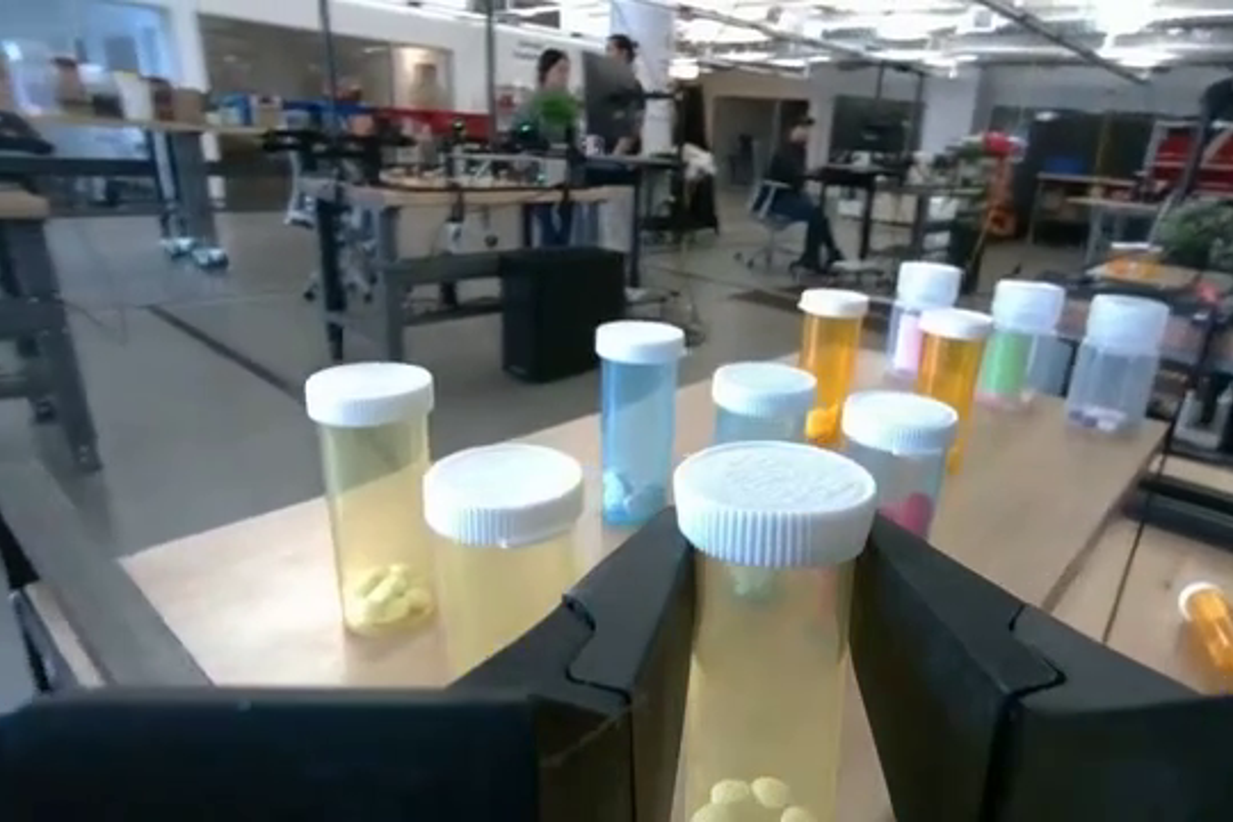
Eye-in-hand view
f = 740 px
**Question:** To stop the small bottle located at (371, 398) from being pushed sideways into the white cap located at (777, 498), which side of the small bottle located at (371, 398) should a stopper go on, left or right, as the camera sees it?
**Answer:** right

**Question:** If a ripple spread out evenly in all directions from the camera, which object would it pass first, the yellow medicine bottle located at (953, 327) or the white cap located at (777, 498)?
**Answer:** the white cap

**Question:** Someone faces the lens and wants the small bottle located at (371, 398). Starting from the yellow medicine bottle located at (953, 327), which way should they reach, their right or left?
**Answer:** right

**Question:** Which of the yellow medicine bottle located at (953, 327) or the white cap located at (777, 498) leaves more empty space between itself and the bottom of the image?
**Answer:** the yellow medicine bottle

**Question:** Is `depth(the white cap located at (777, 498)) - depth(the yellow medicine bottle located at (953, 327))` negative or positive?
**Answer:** negative

